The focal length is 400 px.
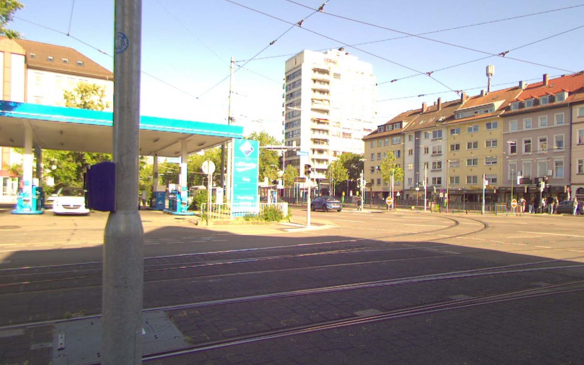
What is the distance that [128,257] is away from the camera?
8322mm

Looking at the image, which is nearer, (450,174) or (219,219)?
(219,219)

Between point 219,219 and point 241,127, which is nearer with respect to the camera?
point 219,219

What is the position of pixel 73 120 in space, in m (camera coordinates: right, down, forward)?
(-10.81, -2.96, 20.38)

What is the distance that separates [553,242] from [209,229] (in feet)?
37.9

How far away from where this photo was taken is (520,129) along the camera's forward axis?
60.1 meters

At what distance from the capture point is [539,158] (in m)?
57.5

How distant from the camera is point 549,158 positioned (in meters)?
56.4

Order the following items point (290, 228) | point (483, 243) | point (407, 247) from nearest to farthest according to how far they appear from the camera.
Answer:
point (407, 247)
point (483, 243)
point (290, 228)

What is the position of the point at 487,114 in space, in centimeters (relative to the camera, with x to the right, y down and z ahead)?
(3130, -1039, 6435)

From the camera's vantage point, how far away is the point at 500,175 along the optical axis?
62.7 metres

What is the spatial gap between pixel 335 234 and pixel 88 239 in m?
7.72

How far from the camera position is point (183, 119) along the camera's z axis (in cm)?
2274

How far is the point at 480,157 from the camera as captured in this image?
65881mm

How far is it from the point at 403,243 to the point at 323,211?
23.0 meters

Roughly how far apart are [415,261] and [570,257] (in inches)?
156

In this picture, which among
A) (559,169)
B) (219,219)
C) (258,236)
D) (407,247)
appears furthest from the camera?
(559,169)

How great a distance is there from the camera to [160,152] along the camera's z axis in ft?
121

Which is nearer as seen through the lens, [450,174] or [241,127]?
[241,127]

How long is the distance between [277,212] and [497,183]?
52.9 metres

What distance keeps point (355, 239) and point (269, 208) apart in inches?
318

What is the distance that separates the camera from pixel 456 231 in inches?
602

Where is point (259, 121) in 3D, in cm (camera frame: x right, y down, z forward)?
(-264, -483, 3328)
